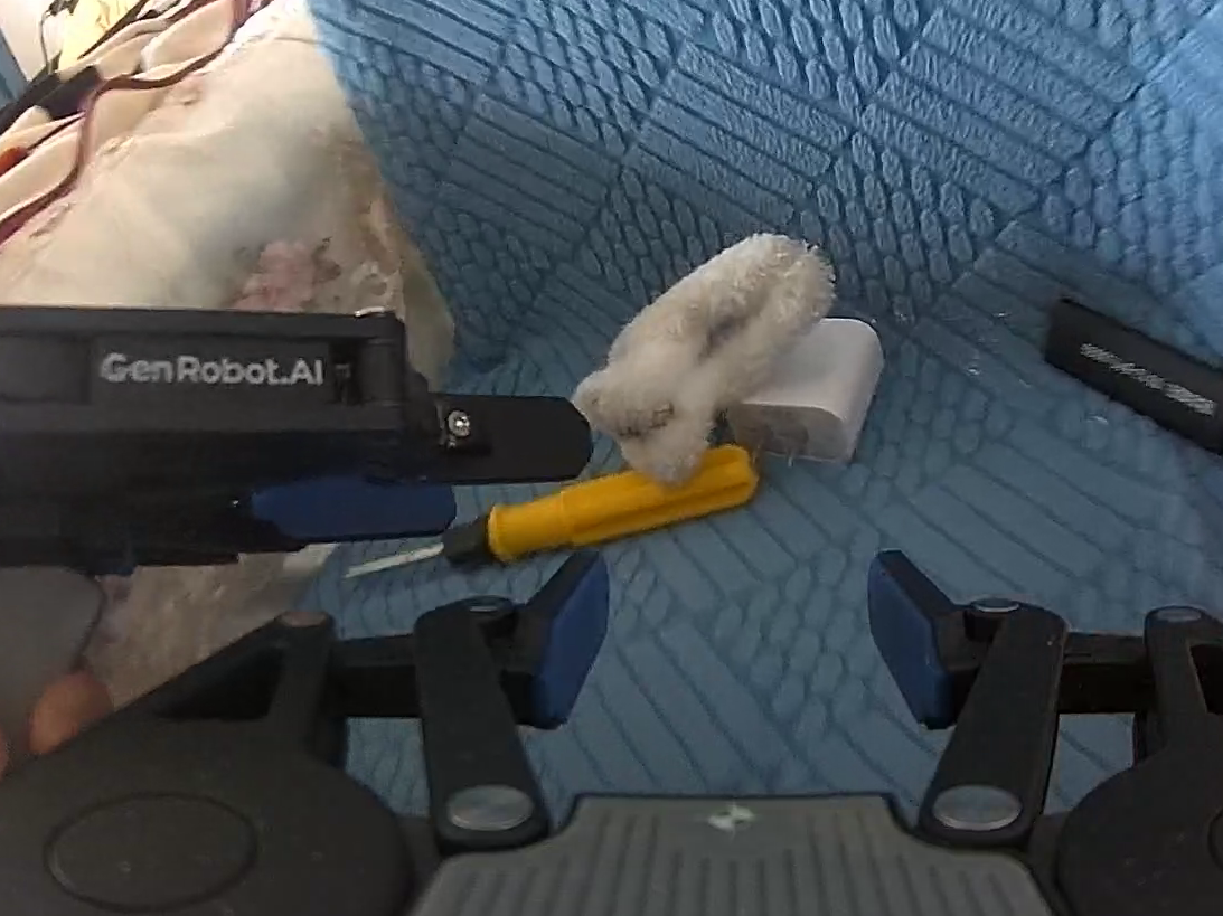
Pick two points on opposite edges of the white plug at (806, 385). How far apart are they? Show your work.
True span ≈ 5.1 cm
Opposite edges: (782, 456), (831, 317)
Span in the image = √((831 - 782)² + (456 - 317)²) = 147 px
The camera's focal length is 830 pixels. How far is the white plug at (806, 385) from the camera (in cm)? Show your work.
Distance = focal length · true span / span in the image = 830 · 5.1 / 147 = 28.8 cm
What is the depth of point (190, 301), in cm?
27.5
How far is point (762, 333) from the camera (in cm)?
25.7
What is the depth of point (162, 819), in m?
0.04
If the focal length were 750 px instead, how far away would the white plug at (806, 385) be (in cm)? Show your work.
Distance = focal length · true span / span in the image = 750 · 5.1 / 147 = 26.0 cm
